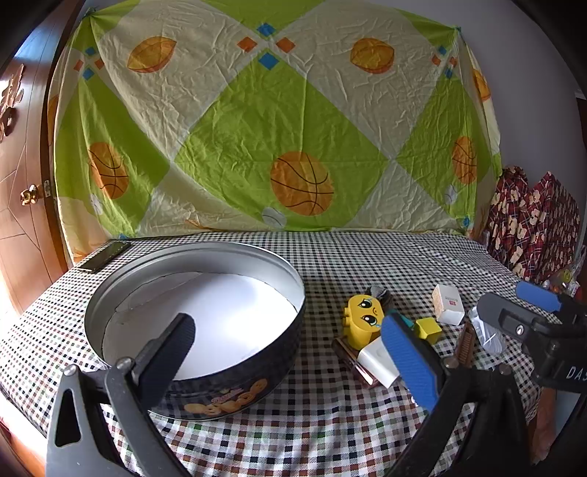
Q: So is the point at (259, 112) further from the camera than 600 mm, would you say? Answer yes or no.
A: no
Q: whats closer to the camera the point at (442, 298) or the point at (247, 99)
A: the point at (442, 298)
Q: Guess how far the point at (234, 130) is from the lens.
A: 436 mm
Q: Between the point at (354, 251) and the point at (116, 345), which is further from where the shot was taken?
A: the point at (354, 251)
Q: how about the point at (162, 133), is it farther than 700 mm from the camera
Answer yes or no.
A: no
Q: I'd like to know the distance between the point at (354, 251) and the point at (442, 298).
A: 234 mm
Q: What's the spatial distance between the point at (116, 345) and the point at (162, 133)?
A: 455 mm
